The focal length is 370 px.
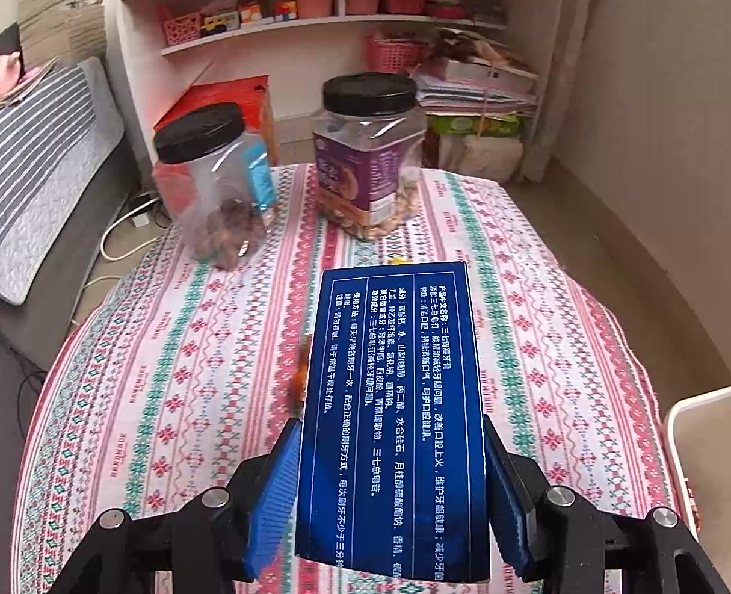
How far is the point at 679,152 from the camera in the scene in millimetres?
531

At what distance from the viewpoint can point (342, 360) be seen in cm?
12.4

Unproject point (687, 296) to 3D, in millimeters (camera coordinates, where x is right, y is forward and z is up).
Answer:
(688, 575, 23)

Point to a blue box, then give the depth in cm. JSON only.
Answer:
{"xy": [396, 411], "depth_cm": 10.8}

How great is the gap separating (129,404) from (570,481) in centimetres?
38.2

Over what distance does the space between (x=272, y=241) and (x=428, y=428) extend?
35.0 cm

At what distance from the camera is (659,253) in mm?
645

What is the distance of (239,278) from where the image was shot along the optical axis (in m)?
0.38

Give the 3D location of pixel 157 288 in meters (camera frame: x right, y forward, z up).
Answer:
(-0.247, 0.391, 0.015)

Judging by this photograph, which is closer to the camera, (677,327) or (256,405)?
(256,405)

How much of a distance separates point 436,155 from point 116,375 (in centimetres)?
89.7

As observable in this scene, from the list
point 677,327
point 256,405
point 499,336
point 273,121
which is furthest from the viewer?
point 273,121

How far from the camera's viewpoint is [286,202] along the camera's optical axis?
1.498 feet

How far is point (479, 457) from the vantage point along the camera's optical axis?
0.302 ft

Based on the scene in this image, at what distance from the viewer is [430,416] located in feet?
0.34

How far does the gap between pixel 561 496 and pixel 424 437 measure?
4.5 cm

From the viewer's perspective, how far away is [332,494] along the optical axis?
0.320ft

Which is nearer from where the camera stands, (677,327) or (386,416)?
(386,416)
